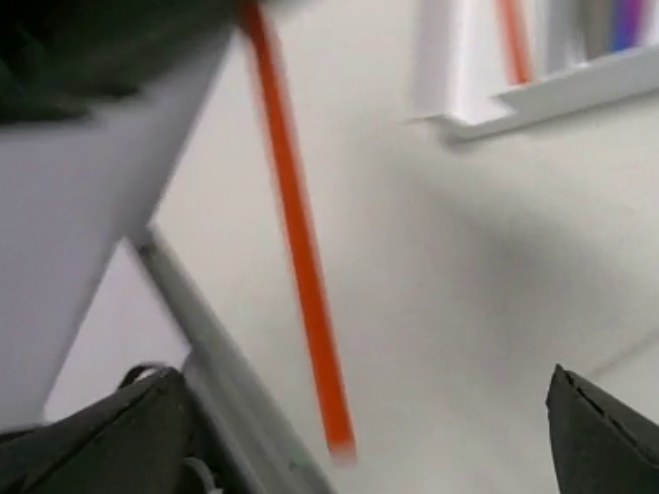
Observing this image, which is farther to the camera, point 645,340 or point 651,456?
point 645,340

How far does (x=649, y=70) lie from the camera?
29.1 centimetres

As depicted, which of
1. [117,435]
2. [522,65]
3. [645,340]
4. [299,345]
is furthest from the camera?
[299,345]

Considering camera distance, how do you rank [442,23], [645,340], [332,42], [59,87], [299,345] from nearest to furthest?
1. [59,87]
2. [645,340]
3. [442,23]
4. [299,345]
5. [332,42]

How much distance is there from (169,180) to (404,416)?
0.40 meters

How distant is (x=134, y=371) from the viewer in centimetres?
60.7

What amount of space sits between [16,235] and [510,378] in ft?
1.61

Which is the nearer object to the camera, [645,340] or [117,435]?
[117,435]

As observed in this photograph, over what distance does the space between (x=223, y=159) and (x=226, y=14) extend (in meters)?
0.44

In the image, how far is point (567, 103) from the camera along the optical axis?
0.33m

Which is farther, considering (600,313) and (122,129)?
(122,129)

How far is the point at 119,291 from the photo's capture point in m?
0.67

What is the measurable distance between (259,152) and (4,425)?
42.3 cm

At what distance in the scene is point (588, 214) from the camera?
1.043 ft

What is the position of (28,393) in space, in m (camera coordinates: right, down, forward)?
(-0.310, 0.153, 0.724)

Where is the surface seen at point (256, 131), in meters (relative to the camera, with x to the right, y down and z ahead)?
(-0.056, -0.090, 0.558)

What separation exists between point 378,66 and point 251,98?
14.9 centimetres

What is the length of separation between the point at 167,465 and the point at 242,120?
46.5 cm

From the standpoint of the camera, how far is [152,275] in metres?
0.64

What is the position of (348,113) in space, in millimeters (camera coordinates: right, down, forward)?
(14, -90, 476)

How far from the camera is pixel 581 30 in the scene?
0.33 m

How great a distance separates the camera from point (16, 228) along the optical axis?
2.097 feet

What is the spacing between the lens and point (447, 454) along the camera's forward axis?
13.61 inches
